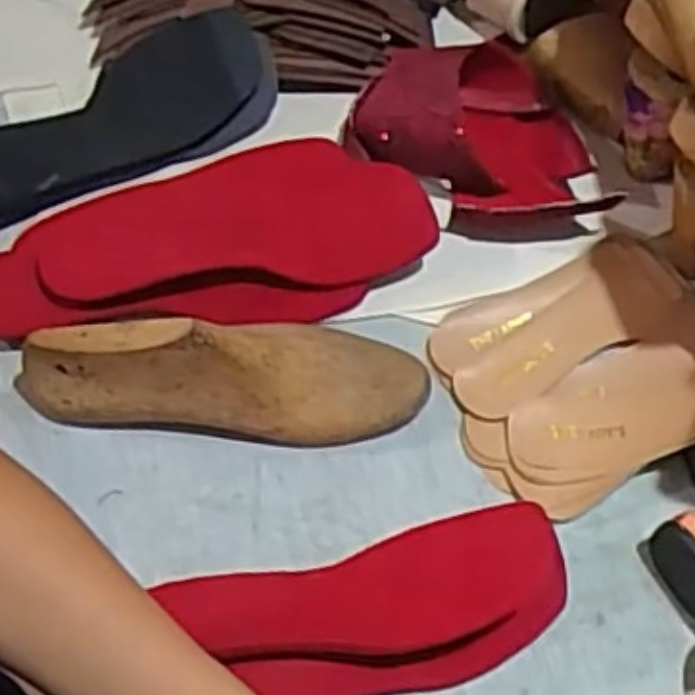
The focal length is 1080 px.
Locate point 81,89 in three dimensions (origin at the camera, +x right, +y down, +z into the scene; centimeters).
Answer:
(-19.9, -19.4, 80.9)

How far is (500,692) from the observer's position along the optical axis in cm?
59.0

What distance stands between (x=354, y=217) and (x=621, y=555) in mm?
265

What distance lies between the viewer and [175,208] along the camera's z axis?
2.347 feet

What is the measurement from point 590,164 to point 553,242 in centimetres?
6.0

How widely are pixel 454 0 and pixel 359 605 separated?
0.513 metres

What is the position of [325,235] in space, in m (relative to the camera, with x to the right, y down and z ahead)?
(-0.014, -0.072, 0.692)

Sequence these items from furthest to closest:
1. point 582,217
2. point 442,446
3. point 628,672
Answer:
point 582,217
point 442,446
point 628,672

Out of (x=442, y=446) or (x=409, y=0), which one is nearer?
(x=442, y=446)

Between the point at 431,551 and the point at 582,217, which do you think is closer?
the point at 431,551

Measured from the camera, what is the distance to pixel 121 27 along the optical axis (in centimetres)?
80.9

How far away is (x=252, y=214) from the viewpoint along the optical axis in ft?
2.293

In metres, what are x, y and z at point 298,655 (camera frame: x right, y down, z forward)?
(-0.026, 0.164, 0.572)

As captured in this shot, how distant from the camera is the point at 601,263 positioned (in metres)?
0.719

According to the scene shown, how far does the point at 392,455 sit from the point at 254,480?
86 mm

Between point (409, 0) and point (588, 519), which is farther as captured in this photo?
point (409, 0)

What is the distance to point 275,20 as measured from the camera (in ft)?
2.603

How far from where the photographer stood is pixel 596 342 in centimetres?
69.4

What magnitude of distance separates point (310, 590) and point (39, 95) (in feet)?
1.419

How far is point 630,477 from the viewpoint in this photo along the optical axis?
0.647 metres

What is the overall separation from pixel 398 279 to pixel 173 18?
10.46 inches

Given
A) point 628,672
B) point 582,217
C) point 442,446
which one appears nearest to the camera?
point 628,672

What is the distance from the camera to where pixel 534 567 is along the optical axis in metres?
0.582
